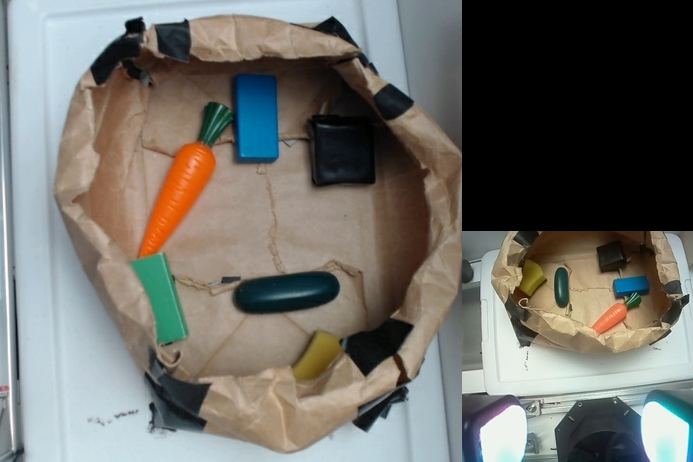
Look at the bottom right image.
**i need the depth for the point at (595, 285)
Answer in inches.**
Close to 12.5 inches.

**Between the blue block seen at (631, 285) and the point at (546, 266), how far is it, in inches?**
Around 6.8 inches.

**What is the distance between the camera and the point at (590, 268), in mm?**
321 millimeters.

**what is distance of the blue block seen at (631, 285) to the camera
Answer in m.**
Maybe 0.297 meters.

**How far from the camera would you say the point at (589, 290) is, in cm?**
Its depth is about 31.6 centimeters.

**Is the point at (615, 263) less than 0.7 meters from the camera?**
Yes.

